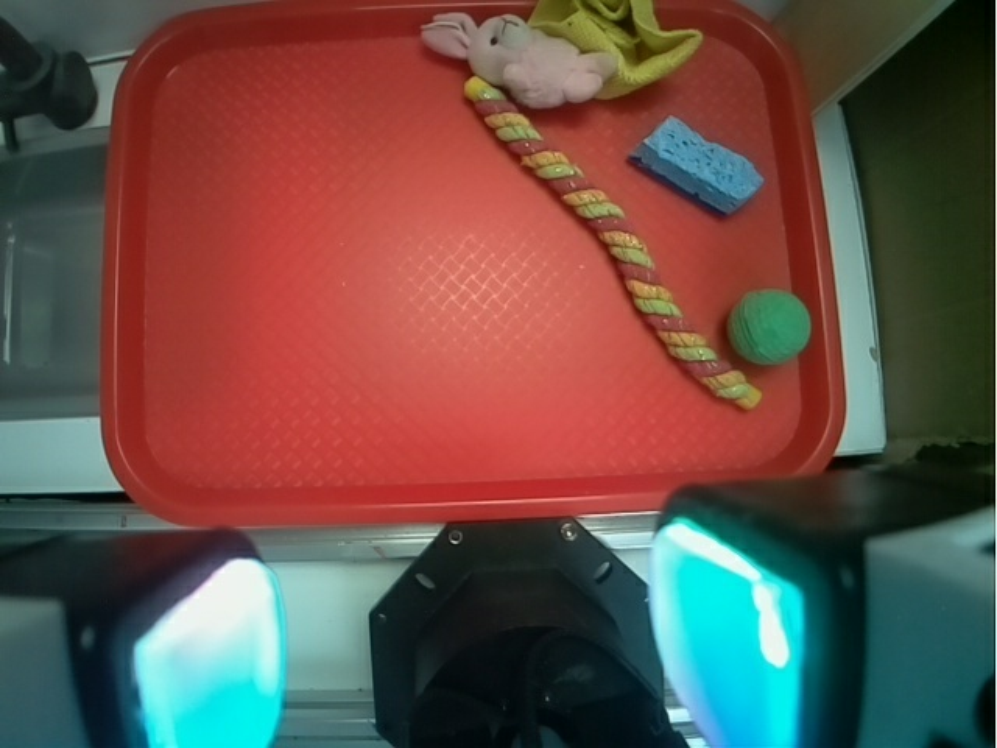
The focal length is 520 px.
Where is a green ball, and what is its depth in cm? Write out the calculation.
Pixel: (768, 328)
Edge pixels: (728, 327), (810, 327)
Apparent size = 810 − 728 = 82 px
Real size ≈ 4.2 cm
Distance from the camera = focal length × real size ÷ apparent size = 520 × 4.2 ÷ 82 = 26.6 cm
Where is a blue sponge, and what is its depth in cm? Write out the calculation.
Pixel: (697, 162)
Edge pixels: (648, 137), (752, 197)
Apparent size = √((752 − 648)² + (197 − 137)²) = 120 px
Real size ≈ 6.8 cm
Distance from the camera = focal length × real size ÷ apparent size = 520 × 6.8 ÷ 120 = 29.5 cm
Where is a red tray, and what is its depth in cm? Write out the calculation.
Pixel: (312, 312)
Edge pixels: (105, 268), (828, 247)
Apparent size = √((828 − 105)² + (268 − 247)²) = 723 px
Real size ≈ 41.1 cm
Distance from the camera = focal length × real size ÷ apparent size = 520 × 41.1 ÷ 723 = 29.6 cm
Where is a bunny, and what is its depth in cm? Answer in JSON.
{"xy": [522, 59], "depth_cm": 28.2}
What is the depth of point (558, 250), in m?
0.296
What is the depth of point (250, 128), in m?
0.296
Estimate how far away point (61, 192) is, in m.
0.301
